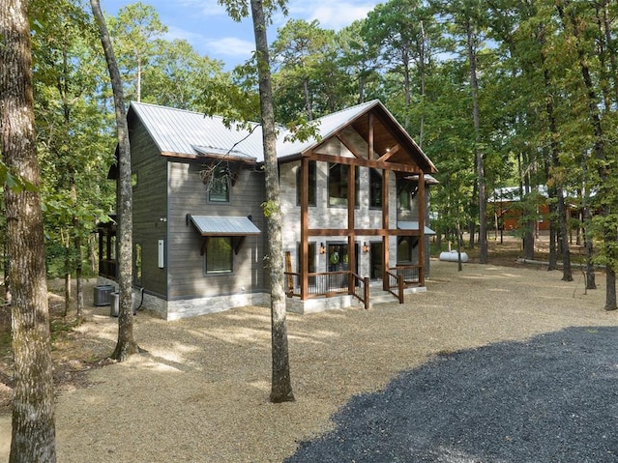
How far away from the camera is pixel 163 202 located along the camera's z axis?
1361 centimetres

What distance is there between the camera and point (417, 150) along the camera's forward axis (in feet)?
54.7

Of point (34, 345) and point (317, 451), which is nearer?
point (34, 345)

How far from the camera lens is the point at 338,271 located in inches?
616

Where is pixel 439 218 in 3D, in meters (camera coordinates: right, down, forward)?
(9.17, -0.89, 26.75)

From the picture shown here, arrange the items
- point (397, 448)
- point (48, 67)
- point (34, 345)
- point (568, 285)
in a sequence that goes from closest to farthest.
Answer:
1. point (34, 345)
2. point (397, 448)
3. point (48, 67)
4. point (568, 285)

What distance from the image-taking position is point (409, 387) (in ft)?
22.7

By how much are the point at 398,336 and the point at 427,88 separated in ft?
90.2

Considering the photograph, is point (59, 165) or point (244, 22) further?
point (59, 165)

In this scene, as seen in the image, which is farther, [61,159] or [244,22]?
[61,159]

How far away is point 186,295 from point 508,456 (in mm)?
11104

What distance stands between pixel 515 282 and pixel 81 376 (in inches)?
758

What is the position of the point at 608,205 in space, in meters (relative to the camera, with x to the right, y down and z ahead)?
(10.46, -0.91, 13.29)

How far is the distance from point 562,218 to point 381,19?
2187 cm

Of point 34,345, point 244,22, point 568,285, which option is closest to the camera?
point 34,345

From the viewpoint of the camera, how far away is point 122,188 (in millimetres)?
9229

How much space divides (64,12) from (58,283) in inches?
765

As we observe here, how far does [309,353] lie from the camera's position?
9219 mm

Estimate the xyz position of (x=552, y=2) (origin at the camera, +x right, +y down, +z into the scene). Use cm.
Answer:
(910, -856, 1421)

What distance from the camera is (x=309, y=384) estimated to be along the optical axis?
7.31m

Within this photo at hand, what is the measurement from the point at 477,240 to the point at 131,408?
44166mm

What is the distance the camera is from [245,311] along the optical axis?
46.2 ft

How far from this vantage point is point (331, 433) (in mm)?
5426
